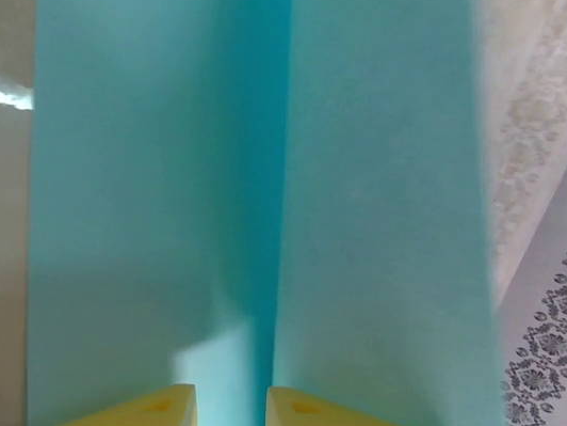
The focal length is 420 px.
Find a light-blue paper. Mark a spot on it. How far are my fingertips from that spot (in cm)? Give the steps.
Where the fingertips would meet: at (232, 405), depth ≈ 9.4 cm
Light-blue paper: at (167, 146), depth ≈ 7.3 cm
Ahead = object depth - fingertip depth = 7.3 - 9.4 = -2.1 cm
Right of the fingertips ≈ -1.1 cm
Down from the fingertips ≈ -5.3 cm
Straight-line distance = √(ahead² + right² + down²) = √((-2.1)² + (-1.1)² + (-5.3)²) = 5.8 cm
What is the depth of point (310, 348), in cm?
9.7
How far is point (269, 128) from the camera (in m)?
0.091
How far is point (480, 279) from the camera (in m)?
0.074
